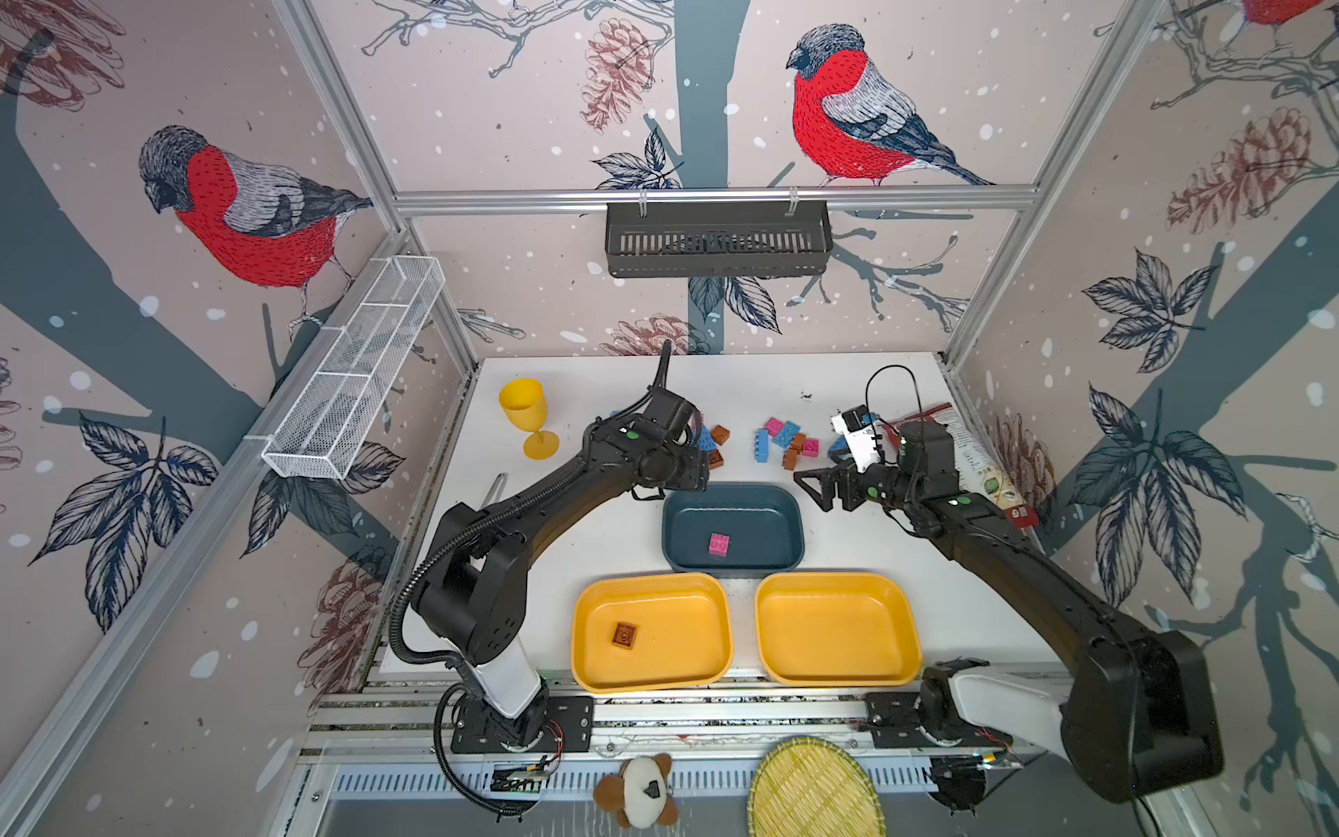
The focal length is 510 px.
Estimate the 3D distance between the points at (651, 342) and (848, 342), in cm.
49.4
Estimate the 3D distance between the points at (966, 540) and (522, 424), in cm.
76.5
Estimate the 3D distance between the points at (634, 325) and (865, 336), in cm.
56.8
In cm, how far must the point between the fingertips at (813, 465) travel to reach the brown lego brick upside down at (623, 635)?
41.2
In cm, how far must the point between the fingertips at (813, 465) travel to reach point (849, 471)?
10.8
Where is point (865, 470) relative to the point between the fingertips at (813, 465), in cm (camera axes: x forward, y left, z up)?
-9.5, -5.3, 0.4
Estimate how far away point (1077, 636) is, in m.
0.445
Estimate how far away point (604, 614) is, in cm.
84.8
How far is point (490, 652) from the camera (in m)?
0.479
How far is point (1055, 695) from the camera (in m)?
0.509
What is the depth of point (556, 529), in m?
0.536
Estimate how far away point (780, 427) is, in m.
1.103
